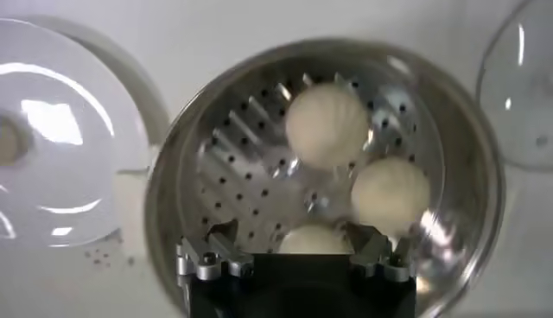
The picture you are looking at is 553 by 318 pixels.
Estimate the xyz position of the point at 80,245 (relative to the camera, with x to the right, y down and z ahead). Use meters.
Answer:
(-0.335, 0.144, 0.472)

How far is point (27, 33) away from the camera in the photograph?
1.183ft

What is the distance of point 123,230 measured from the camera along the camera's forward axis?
0.467m

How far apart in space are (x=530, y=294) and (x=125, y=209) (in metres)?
0.728

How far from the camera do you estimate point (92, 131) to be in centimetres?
41.2

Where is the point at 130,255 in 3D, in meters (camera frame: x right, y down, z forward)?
(-0.258, 0.164, 0.485)

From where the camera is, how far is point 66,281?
491mm

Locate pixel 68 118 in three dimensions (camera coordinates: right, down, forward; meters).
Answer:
(-0.304, -0.060, 0.403)

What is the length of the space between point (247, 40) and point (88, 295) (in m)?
0.520

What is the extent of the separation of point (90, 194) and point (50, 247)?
0.126 metres

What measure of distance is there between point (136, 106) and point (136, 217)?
7.17 inches

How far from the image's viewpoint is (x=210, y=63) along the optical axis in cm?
39.4

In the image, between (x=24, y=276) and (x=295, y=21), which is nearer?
(x=295, y=21)

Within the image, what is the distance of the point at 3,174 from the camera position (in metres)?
0.420

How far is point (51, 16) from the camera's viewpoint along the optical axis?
14.14 inches

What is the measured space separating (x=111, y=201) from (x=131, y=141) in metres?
0.111

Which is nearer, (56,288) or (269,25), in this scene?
(269,25)

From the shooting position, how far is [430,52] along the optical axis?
410 millimetres

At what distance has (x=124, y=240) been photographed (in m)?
0.474

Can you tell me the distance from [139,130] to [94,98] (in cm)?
7.2

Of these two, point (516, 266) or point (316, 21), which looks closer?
point (316, 21)
